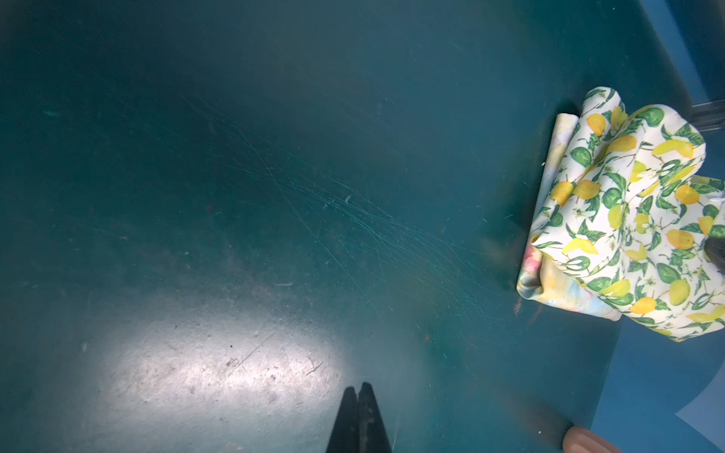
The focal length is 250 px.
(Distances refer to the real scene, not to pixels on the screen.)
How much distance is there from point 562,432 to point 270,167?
57.0cm

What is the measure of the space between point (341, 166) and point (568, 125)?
252 mm

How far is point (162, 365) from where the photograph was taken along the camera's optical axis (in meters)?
0.150

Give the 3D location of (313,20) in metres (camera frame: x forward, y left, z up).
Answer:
(0.156, 0.028, 0.123)

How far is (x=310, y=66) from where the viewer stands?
0.160 meters

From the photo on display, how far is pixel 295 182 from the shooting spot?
0.547 ft

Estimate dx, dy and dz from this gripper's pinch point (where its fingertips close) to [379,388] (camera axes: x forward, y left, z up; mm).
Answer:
(130, -18, -79)

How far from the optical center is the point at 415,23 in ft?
0.611

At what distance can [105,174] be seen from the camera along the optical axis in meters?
0.127

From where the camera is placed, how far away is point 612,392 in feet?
1.450

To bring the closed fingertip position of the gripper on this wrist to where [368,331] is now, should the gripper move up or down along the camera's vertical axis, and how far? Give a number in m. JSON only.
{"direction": "down", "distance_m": 0.026}

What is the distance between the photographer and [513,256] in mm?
280

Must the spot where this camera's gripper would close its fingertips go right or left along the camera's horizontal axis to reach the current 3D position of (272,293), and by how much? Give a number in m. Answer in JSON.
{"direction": "left", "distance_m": 0.059}

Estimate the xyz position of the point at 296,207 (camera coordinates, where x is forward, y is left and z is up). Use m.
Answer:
(0.170, 0.042, 0.016)

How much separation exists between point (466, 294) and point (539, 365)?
7.64 inches

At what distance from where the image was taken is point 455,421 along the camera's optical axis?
280 millimetres

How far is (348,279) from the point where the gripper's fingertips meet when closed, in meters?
0.102

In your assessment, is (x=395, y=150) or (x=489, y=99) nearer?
(x=395, y=150)

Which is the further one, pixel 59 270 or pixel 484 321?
pixel 484 321

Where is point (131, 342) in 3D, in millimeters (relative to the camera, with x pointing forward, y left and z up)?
(142, 128, -58)

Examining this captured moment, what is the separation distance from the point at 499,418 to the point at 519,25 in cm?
40.6

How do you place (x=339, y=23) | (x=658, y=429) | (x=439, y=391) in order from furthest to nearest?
(x=658, y=429)
(x=439, y=391)
(x=339, y=23)

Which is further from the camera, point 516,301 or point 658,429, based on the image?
point 658,429

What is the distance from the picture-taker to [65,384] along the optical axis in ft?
0.435

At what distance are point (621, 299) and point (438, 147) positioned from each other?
0.261 m

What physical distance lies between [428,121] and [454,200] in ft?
0.227

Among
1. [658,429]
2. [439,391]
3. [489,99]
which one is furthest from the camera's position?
[658,429]
